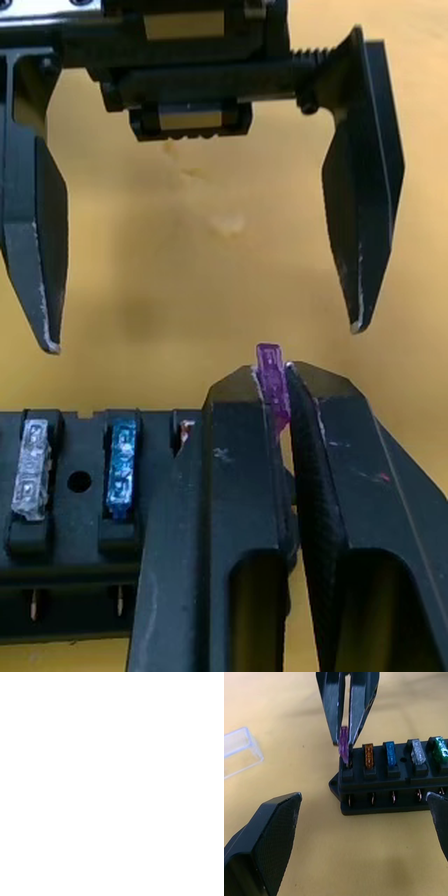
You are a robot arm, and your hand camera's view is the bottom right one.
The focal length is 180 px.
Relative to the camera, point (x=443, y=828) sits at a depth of 3.2 in.
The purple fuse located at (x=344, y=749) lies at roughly 4.0 in from the camera.
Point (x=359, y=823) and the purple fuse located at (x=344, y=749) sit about 2.3 in from each other.
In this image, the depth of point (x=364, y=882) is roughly 4.2 in.
